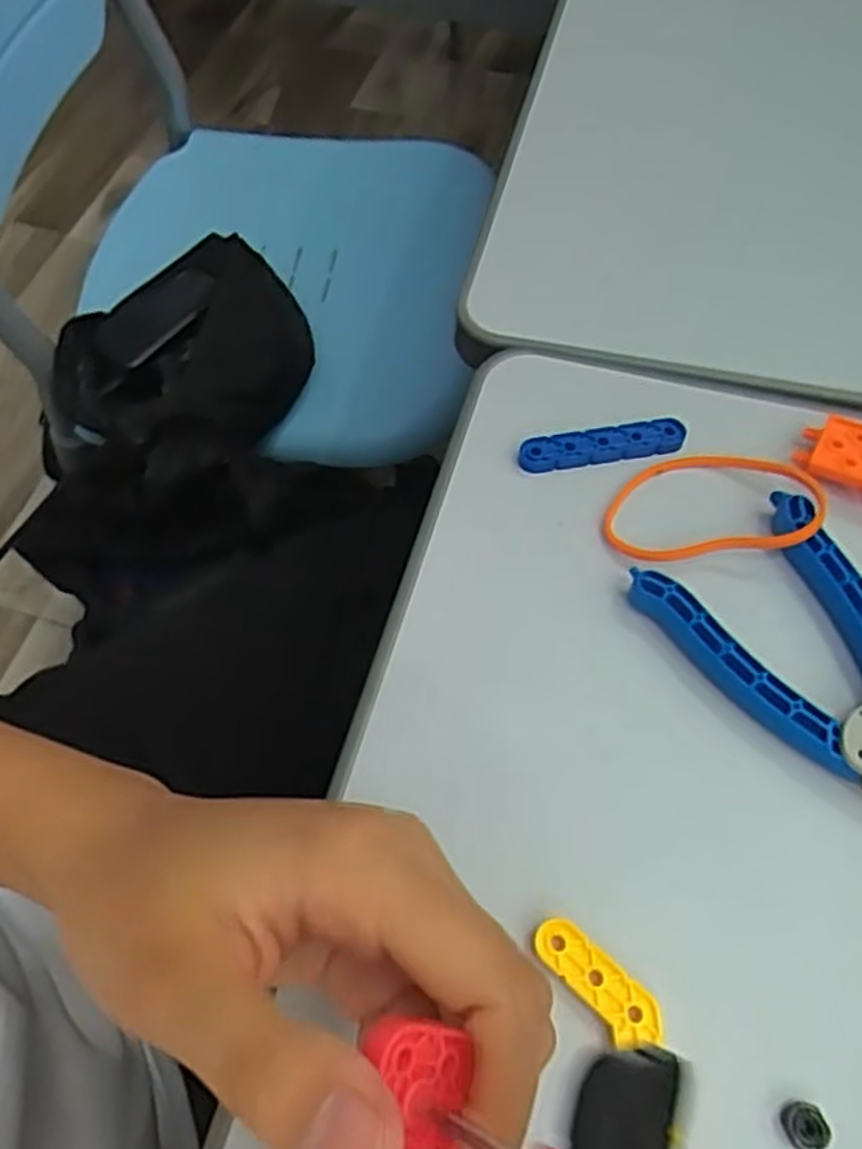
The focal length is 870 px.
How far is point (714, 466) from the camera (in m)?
0.30
